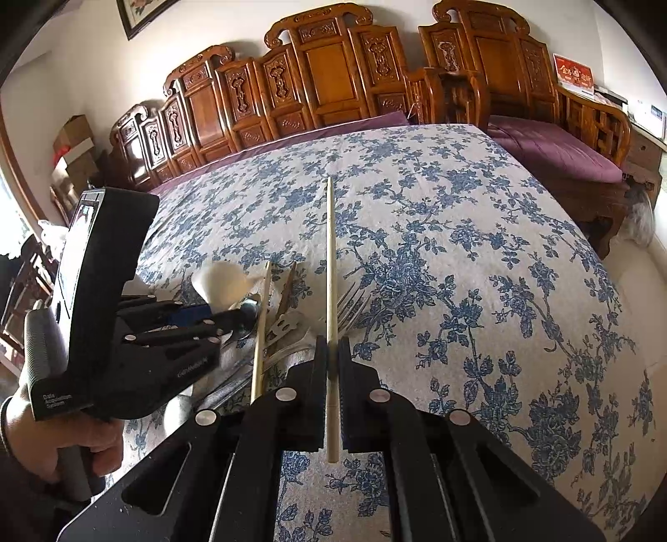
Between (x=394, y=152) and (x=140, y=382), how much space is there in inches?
17.83

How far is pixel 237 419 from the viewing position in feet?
0.223

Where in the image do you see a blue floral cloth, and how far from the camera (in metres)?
[458, 250], 0.216 metres

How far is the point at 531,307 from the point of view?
0.514 feet

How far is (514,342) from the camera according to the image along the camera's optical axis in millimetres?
146

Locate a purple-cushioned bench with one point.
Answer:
[554, 146]

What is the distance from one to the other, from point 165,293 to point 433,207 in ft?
1.150

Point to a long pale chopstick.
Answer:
[330,267]

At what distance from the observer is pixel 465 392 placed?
5.37 inches

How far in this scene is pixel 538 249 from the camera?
0.190 meters

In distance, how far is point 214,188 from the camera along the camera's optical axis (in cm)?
50.2

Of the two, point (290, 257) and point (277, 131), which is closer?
point (290, 257)

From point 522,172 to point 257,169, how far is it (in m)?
0.503

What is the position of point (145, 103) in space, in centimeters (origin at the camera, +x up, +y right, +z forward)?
(116.7, -122.4, 103.2)

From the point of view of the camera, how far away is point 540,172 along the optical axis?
1.617 feet

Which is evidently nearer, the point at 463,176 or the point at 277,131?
the point at 463,176

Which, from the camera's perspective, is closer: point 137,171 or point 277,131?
point 277,131

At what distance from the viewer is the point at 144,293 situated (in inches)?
11.21

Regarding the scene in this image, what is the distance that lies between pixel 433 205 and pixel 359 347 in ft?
0.613

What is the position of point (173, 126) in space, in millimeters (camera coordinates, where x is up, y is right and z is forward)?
(936, -955, 1117)
